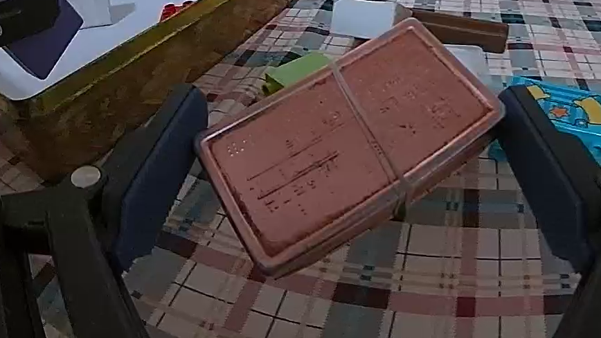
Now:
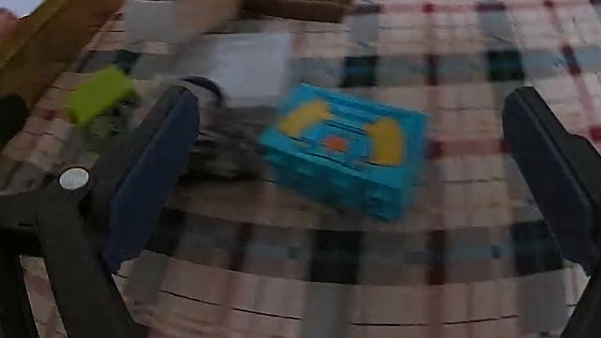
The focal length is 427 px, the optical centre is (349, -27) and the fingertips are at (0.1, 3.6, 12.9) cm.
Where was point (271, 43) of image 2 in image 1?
[464, 52]
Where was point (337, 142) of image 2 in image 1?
[559, 110]
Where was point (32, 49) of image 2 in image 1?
[200, 30]
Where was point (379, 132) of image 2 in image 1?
[588, 105]
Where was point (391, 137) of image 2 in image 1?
[597, 109]
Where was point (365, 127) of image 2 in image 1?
[577, 102]
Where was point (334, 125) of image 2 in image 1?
[551, 101]
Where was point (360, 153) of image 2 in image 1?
[577, 117]
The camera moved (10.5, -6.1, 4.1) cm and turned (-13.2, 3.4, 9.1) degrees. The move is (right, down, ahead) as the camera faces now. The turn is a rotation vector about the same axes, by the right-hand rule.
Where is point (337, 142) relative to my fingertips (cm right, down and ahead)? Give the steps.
Same point in image 1: (559, 110)
Lens distortion: too large to triangulate
Estimated depth ≈ 16.3 cm
Right of the camera ≈ -0.5 cm
Down from the camera ≈ 6.8 cm
Offset = (right, down, depth) - fingertips = (-0.5, 6.8, 16.3) - (0.1, 3.6, 12.9) = (-0.6, 3.2, 3.4) cm
Would closing now pinch that exact spot? no
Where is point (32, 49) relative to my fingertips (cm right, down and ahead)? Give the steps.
Same point in image 1: (200, 30)
Lens distortion: too large to triangulate
Estimated depth ≈ 23.3 cm
Right of the camera ≈ -22.1 cm
Down from the camera ≈ 5.3 cm
Offset = (right, down, depth) - fingertips = (-22.1, 5.3, 23.3) - (0.1, 3.6, 12.9) = (-22.2, 1.7, 10.4) cm
Would closing now pinch that exact spot? no
